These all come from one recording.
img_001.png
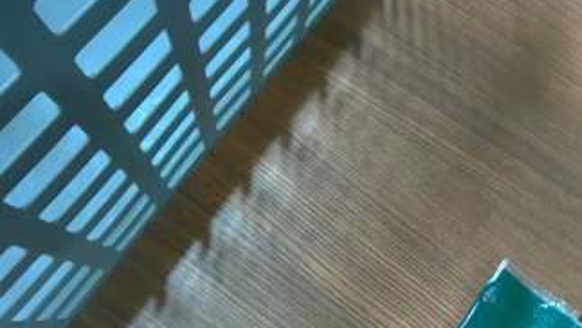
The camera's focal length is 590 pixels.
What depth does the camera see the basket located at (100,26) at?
approximately 154 mm
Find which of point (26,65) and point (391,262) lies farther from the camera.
point (391,262)
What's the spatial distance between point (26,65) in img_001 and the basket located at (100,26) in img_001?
approximately 22 mm
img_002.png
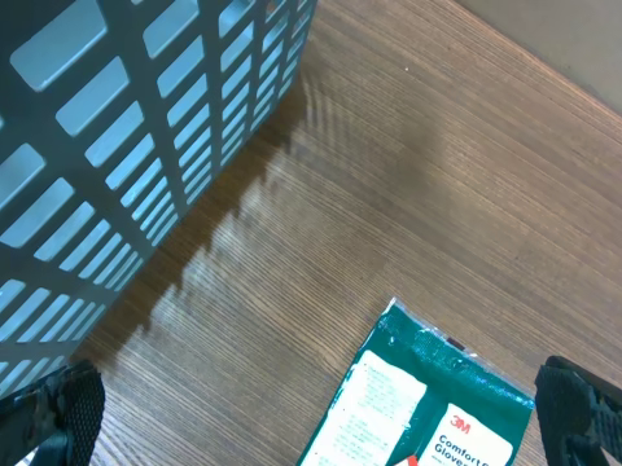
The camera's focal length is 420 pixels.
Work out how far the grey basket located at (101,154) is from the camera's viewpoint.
approximately 152 mm
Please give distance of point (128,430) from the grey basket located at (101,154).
approximately 219 mm
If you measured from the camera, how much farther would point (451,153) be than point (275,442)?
approximately 89 mm
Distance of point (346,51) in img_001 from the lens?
approximately 367 mm
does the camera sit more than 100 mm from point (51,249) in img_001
yes
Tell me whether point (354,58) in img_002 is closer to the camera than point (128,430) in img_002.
no
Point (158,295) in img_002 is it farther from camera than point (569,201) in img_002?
no
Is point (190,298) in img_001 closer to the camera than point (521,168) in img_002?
yes
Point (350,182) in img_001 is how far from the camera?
approximately 340 mm
